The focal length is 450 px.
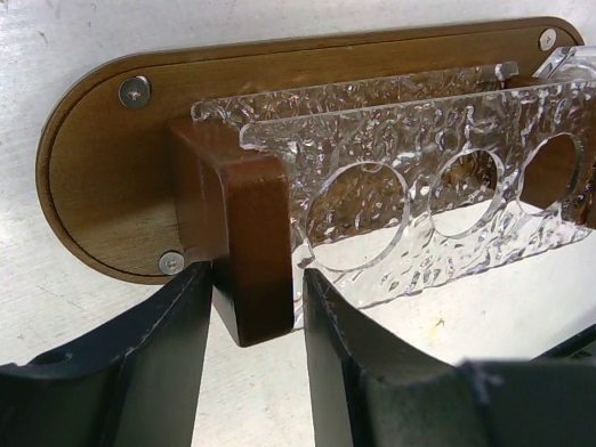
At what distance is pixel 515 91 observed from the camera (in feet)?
0.53

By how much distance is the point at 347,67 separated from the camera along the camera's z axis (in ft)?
0.67

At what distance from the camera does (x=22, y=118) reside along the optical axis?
6.90 inches

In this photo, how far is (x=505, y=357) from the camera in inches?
16.40

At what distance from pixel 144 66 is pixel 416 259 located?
0.412 feet

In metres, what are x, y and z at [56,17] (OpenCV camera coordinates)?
(-0.094, -0.080, 0.168)

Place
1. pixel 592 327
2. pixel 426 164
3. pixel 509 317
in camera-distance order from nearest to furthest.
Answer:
pixel 426 164, pixel 509 317, pixel 592 327

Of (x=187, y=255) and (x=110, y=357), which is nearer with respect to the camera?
(x=110, y=357)

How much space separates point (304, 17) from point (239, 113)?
0.07 m

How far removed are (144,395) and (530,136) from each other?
0.532 feet

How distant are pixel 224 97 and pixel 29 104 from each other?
79 millimetres

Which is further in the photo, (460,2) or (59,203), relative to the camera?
(460,2)

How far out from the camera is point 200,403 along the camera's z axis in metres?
0.28

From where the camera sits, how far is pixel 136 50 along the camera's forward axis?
0.18m

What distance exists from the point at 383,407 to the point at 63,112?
158mm

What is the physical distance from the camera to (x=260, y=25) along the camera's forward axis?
20.5 centimetres

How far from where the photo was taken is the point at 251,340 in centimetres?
13.8

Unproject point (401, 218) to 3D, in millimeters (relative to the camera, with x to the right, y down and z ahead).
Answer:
(36, -2, 162)

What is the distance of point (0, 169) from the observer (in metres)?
0.18

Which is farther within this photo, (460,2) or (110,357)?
(460,2)

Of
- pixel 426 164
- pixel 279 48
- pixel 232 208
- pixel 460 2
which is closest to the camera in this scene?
pixel 232 208

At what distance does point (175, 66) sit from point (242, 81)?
2.8 centimetres

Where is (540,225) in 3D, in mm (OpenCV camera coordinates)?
(104, 1, 197)
